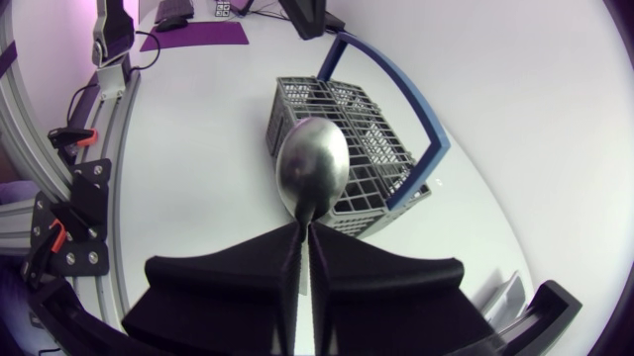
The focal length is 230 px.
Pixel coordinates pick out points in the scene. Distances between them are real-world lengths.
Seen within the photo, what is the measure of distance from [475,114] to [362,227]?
63.0 cm

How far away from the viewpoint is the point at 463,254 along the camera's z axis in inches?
13.95

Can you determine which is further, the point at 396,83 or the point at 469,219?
the point at 469,219

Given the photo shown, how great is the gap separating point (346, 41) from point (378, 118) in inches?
4.87

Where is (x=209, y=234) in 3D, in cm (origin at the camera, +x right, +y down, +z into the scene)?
(-12.5, 8.7, 25.9)

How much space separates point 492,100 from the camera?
500mm

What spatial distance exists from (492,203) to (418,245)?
0.40 meters

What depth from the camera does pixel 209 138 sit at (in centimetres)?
35.2

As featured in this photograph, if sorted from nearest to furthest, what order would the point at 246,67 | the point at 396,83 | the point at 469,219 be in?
the point at 396,83 < the point at 469,219 < the point at 246,67

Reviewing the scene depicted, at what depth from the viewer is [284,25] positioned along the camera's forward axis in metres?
0.83

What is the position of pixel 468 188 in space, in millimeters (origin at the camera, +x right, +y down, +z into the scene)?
(436, 59, 500)

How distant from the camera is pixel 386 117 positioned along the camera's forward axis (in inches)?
22.34

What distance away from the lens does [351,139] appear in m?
0.26

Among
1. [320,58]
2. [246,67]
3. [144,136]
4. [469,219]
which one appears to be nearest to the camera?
[144,136]

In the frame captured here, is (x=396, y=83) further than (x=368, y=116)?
No

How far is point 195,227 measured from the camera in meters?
0.26

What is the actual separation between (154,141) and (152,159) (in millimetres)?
39

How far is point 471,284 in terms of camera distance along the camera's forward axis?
0.31 m

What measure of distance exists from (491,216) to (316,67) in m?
0.67

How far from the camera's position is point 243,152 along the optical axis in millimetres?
355

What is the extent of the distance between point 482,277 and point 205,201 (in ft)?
1.81

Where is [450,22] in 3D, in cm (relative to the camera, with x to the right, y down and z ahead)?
(49.5, -50.3, 54.5)

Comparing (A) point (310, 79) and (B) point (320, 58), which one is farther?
(B) point (320, 58)
